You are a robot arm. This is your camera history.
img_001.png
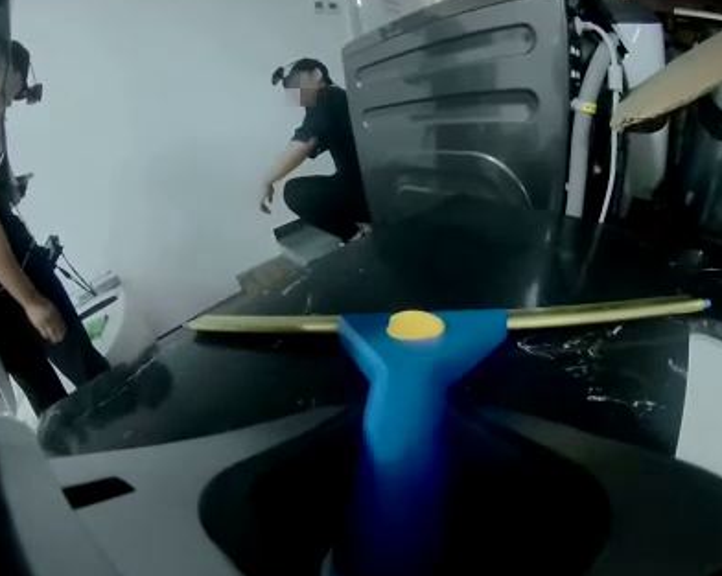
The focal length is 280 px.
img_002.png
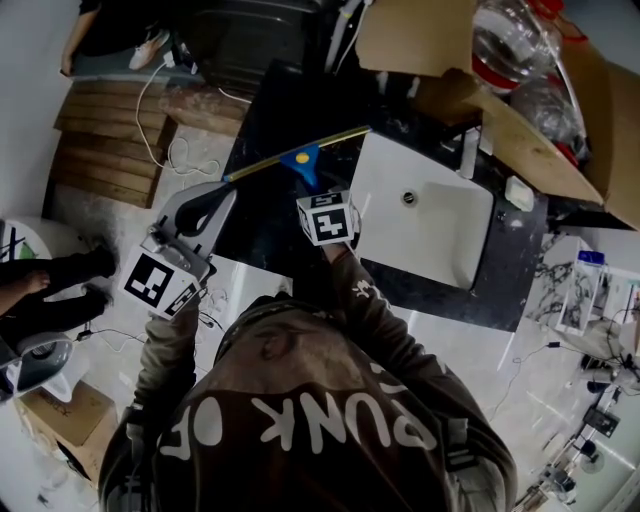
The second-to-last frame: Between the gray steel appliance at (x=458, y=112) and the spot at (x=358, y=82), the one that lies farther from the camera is the spot at (x=358, y=82).
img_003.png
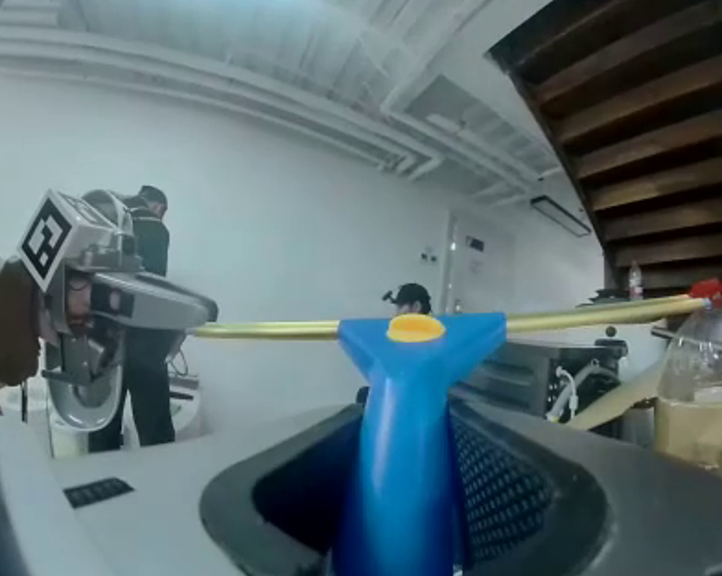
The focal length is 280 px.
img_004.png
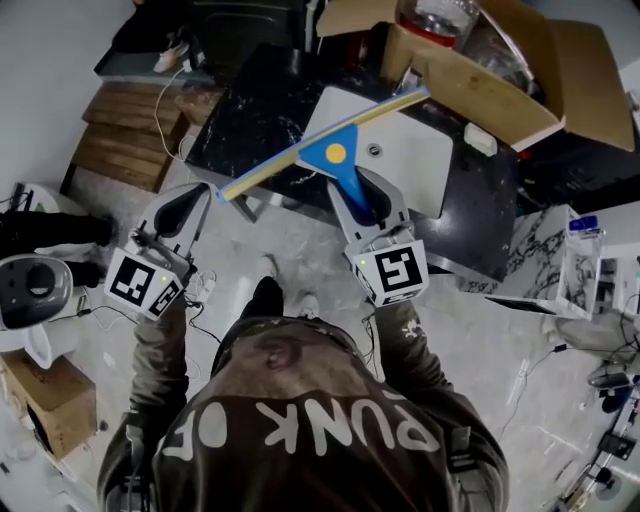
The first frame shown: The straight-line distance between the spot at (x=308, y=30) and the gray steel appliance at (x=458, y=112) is 179.5 centimeters.
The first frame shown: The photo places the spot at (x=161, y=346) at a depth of 154.7 centimeters.
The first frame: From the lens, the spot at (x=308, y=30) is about 140.6 centimeters away.
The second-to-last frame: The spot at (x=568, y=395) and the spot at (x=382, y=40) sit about 212.9 centimeters from each other.
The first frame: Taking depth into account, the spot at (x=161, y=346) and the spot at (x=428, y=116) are 186.2 centimeters apart.
